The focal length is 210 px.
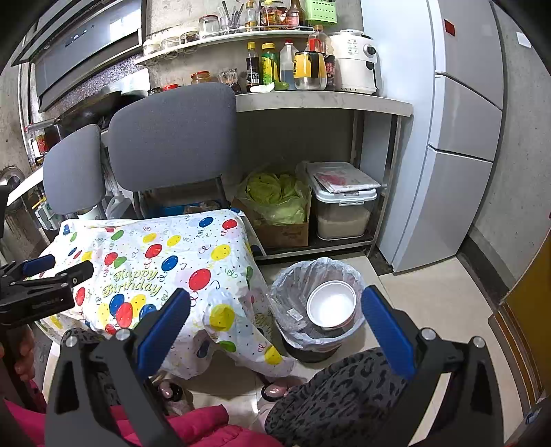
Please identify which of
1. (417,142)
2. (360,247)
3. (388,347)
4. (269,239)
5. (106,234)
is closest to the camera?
(388,347)

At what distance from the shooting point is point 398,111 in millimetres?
545

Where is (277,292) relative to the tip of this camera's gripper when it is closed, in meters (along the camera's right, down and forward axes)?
(0.007, 0.132, 0.440)

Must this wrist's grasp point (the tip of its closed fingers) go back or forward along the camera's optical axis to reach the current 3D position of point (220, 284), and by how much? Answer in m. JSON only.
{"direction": "forward", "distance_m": 0.205}

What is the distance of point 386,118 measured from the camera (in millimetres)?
685

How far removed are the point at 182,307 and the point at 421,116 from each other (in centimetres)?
81.9

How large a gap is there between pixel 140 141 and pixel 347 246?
2.947 ft

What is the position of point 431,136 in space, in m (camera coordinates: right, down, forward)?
(0.518, -0.315, 0.503)

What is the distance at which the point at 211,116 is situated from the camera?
0.450 m

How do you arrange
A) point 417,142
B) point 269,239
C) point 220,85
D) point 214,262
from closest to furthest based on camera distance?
point 214,262, point 220,85, point 417,142, point 269,239

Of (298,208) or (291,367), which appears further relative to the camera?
(298,208)

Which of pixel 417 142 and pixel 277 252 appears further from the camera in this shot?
pixel 277 252

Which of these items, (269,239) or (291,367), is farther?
(269,239)

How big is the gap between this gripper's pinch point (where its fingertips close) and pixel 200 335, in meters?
0.239

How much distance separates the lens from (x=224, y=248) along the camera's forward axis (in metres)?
0.408

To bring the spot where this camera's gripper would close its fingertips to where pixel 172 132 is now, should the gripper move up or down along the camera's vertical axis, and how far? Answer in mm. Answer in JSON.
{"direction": "up", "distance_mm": 292}

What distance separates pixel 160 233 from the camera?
485 mm

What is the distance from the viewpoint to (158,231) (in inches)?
19.25

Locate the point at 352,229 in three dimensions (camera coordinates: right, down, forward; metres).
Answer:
(0.345, -0.012, 0.893)

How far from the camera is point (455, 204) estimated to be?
63.9 cm

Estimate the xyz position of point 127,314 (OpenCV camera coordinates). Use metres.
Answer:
(-0.261, 0.146, 0.289)

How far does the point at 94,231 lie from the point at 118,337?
0.702 m

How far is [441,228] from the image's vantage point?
0.716 meters

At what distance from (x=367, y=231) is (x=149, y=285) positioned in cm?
90.5

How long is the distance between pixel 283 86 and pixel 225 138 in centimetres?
24.9

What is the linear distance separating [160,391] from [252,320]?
44.5 cm

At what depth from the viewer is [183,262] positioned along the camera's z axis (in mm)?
386
